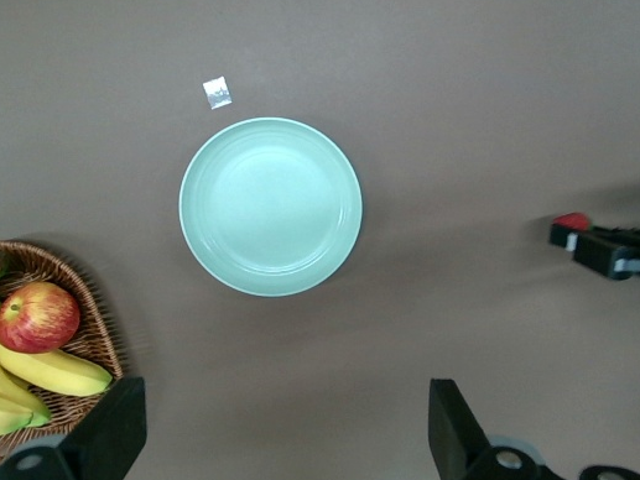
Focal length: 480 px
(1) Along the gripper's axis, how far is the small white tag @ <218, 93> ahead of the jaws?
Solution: ~375 mm
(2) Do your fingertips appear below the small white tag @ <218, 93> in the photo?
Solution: yes
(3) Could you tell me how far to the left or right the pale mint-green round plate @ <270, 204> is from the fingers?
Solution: 46 mm left
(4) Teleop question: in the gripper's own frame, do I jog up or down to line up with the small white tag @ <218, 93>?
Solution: up
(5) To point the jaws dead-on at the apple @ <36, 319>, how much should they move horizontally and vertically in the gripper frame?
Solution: 277 mm left, 80 mm down
